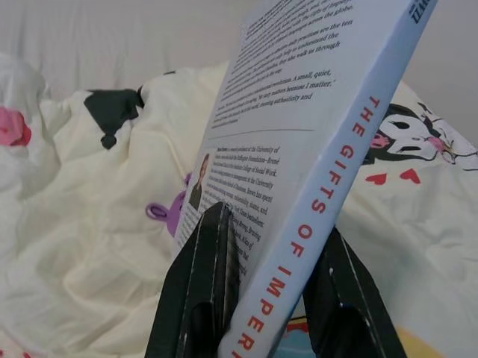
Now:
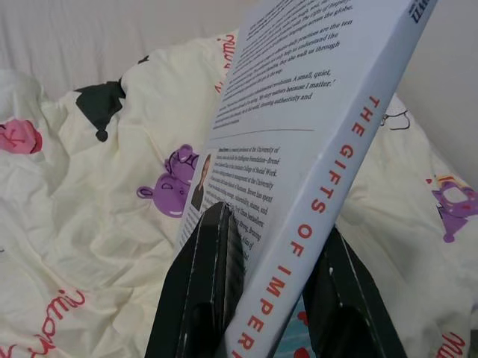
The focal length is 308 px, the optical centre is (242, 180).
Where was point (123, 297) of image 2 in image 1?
out of view
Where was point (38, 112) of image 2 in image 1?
[34, 108]
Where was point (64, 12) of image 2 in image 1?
[89, 31]
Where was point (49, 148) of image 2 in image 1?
[38, 146]
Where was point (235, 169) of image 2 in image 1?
moved
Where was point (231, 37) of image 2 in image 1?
hidden
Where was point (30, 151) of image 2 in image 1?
[11, 143]
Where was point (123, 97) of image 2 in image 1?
[141, 105]
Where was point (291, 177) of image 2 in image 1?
moved
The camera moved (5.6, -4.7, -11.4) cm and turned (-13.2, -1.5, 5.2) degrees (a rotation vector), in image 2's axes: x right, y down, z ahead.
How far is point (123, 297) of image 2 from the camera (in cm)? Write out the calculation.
Match in image 1: out of view, so can't triangulate
Depth ≈ 34.8 cm
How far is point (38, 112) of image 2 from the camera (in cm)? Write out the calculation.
Match in image 1: (34, 108)
Lens distortion: small
Without the rotation = (34, 108) rotated by (13.2, 1.5, -5.2) degrees = (21, 51)
Parallax in y = 51 - 112 = -61 px
Pixels from centre = 51 - 180 = -129 px
Depth = (focal length · move down - pixels from centre · move ahead) / parallax = (308 · (-4.7) - (-129) · (-11.4)) / (-61) = (-1447.6 - 1470.6) / (-61) = -2918.2 / (-61) = 47.8 cm
